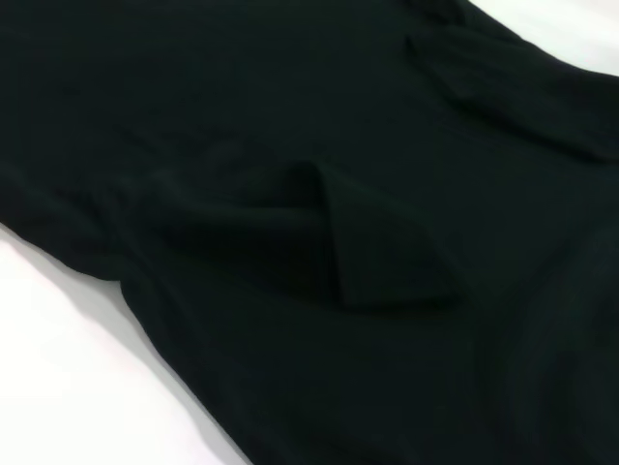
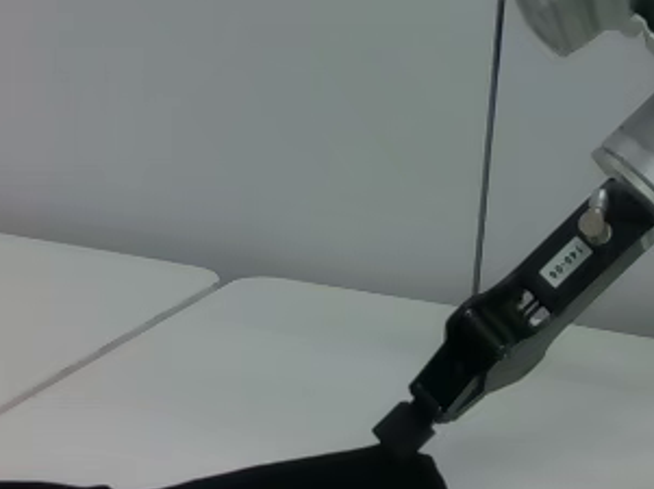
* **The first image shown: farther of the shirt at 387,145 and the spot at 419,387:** the shirt at 387,145
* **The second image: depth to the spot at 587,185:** 83.1 centimetres
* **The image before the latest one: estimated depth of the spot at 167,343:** 25.1 centimetres
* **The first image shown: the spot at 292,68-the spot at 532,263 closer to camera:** the spot at 532,263
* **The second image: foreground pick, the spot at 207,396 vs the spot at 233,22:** the spot at 207,396
